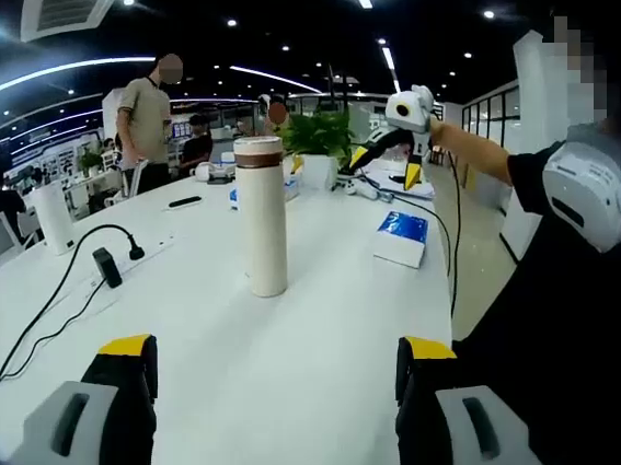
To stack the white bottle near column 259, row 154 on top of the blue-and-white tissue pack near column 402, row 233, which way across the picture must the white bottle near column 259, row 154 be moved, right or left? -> right
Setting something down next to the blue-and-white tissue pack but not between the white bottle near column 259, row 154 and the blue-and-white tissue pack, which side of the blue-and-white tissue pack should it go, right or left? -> right
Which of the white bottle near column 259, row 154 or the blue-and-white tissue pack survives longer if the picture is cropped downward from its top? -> the blue-and-white tissue pack
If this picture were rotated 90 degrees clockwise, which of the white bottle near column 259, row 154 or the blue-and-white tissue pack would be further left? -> the blue-and-white tissue pack
